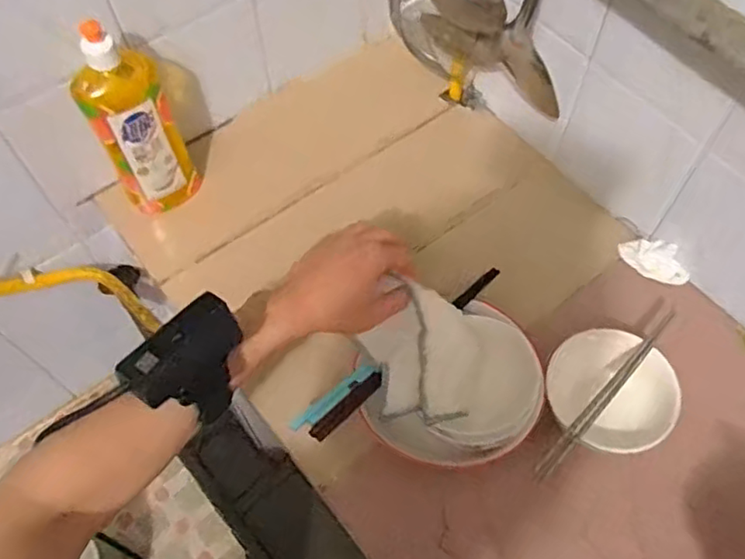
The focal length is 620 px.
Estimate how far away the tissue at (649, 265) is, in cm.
68.4
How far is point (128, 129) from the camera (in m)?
0.623
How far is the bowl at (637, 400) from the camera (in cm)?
59.5
